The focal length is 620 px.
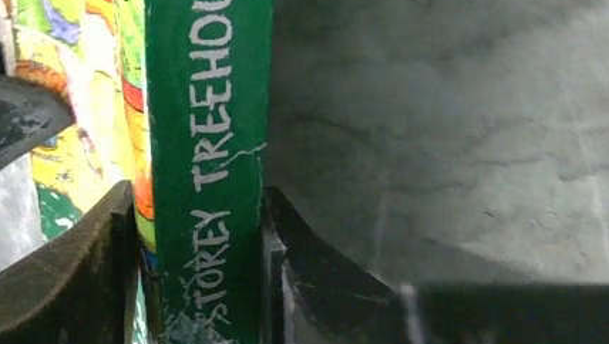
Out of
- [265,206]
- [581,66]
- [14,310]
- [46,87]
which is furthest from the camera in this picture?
[46,87]

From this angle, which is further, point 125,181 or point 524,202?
point 125,181

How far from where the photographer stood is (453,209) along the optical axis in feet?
0.401

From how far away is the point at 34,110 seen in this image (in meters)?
0.185

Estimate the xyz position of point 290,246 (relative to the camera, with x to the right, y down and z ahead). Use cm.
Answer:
(-0.3, 1.2, 10.4)

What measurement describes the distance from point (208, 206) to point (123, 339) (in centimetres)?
3.6

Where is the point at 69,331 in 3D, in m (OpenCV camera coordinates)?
(-0.032, 0.022, 0.083)

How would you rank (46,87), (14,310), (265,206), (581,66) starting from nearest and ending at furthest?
(14,310)
(581,66)
(265,206)
(46,87)

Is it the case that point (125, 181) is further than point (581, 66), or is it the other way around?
point (125, 181)

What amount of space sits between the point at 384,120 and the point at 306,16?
1.12 inches

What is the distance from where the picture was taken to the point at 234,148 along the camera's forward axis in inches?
4.23

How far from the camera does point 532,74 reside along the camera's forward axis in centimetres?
10.1

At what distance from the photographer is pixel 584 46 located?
9.4 centimetres

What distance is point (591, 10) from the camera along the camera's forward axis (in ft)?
0.300

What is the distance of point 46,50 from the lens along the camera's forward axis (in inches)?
6.97

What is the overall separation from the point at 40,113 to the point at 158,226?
101 millimetres

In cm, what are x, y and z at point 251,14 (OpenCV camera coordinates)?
(-0.9, -2.5, 9.6)

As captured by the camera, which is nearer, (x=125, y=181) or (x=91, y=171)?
(x=125, y=181)

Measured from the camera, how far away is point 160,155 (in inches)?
4.01

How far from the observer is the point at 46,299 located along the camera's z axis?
0.077 meters

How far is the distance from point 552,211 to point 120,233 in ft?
0.258
